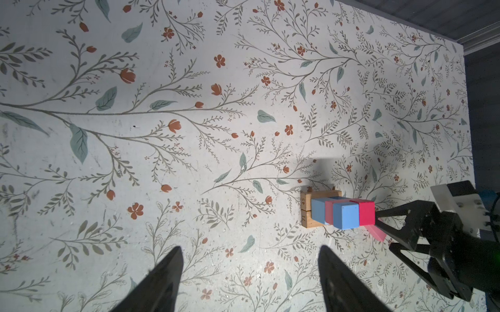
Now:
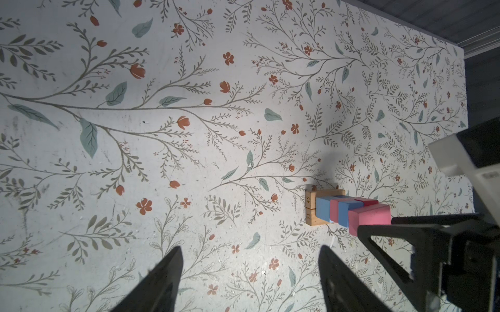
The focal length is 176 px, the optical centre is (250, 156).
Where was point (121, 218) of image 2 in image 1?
[112, 223]
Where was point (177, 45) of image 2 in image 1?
[167, 49]
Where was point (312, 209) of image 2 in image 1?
[308, 211]
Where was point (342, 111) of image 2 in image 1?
[337, 111]
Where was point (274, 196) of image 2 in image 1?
[268, 198]
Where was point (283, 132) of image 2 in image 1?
[276, 133]
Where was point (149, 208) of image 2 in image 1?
[140, 213]
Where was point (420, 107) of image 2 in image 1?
[419, 105]
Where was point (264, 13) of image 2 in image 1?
[256, 14]
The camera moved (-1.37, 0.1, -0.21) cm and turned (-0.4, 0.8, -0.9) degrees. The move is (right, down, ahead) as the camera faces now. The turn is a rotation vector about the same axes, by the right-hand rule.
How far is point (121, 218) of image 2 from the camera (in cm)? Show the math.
Match in image 1: (112, 223)
Lens distortion: small
With the camera's turn undone = (112, 223) rotated by (0.4, -0.8, 0.9) degrees = (107, 220)
Parallax in x = 107 - 121 = -14 px
Pixels from centre = 107 - 250 = -143 px
Depth = (focal length * move right - pixels from centre * move ahead) / parallax = (176 * (-1.37) - (-143) * (-0.21)) / (-14) = (-241.12 - 30.03) / (-14) = -271.15 / (-14) = 19.4 cm
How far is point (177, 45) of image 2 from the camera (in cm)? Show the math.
Match in image 1: (167, 49)
Lens distortion: small, but non-square pixels can throw off triangulation
Depth by eye ~ 22.8 cm
